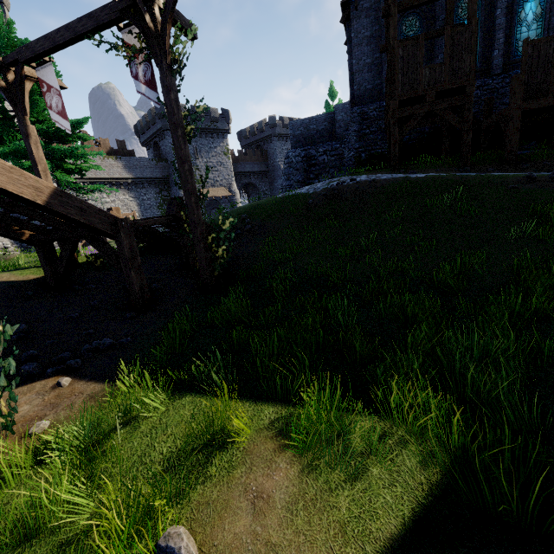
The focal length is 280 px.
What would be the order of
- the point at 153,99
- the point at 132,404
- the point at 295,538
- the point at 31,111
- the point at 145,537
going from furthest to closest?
the point at 31,111
the point at 153,99
the point at 132,404
the point at 145,537
the point at 295,538

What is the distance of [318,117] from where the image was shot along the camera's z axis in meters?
19.3

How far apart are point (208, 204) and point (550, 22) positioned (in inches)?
1531

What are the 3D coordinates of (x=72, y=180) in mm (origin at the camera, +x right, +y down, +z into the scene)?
(-9371, -4418, 12680)

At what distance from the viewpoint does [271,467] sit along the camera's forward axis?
2748mm

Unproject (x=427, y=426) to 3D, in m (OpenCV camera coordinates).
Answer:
(1.55, 1.55, 2.87)

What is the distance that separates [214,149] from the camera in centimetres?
4316

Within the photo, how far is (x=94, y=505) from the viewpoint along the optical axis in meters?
2.62

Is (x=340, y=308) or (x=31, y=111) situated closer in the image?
(x=340, y=308)

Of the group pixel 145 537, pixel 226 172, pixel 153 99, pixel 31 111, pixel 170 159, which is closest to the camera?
pixel 145 537

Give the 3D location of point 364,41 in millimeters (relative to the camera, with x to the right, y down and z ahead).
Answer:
(5699, -15245, 17969)

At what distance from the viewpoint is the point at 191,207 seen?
7953mm

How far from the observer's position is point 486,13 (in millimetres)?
15781

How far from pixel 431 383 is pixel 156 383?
4031 mm

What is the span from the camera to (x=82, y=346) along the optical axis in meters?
6.00

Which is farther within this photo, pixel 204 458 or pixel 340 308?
pixel 340 308

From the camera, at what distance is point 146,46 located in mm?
7238

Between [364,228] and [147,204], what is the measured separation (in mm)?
36917

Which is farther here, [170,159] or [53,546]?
[170,159]

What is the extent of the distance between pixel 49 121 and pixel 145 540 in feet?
53.3

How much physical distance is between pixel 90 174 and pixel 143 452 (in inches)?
1505

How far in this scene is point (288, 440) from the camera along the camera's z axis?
9.84ft

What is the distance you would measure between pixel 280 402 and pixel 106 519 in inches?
79.4
